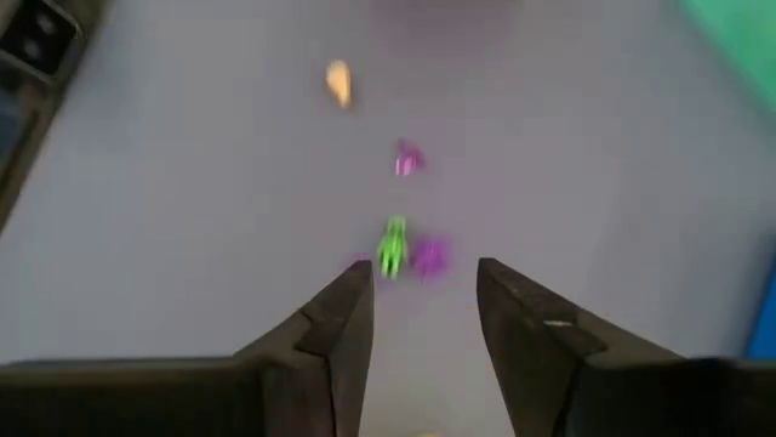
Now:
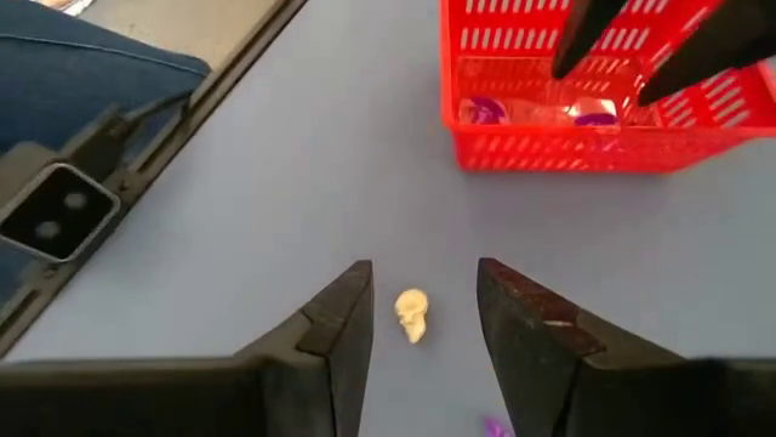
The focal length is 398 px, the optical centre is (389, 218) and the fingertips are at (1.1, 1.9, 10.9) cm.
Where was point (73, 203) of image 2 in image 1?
[44, 25]
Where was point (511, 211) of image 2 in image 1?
out of view
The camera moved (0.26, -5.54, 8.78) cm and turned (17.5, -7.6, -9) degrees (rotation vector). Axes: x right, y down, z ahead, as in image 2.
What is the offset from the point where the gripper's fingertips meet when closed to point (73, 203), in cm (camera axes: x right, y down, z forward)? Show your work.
Same point in image 1: (44, 25)
Lens distortion: small
Without the rotation = (44, 25) rotated by (-17.5, 7.6, 9) degrees = (174, 132)
Parallax in x = 174 − 73 = 101 px
Pixels from centre = 174 − 389 = -215 px
Depth = (focal length × move right − pixels from centre × move ahead) / parallax = (398 × 0.26 − (-215) × 8.78) / 101 = (103.48 − (-1887.7)) / 101 = 1991.18 / 101 = 19.7 cm
Right of the camera ≈ -15.9 cm
Down from the camera ≈ -0.8 cm
From the fingertips = (right, down, depth) − fingertips = (-15.9, -0.8, 19.7) − (1.1, 1.9, 10.9) = (-17.0, -2.7, 8.8) cm
Between the fingers? no
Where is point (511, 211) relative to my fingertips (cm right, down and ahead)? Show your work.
Same point in image 1: out of view, so can't triangulate
Depth ≈ 22.2 cm
Right of the camera = (x − centre x) × depth / focal length = (511 − 389) × 22.2 / 398 = 6.8 cm
Down from the camera = (y − centre y) × depth / focal length = (211 − 218) × 22.2 / 398 = -0.4 cm
From the fingertips = (right, down, depth) − fingertips = (6.8, -0.4, 22.2) − (1.1, 1.9, 10.9) = (5.7, -2.3, 11.3) cm
Between the fingers? no
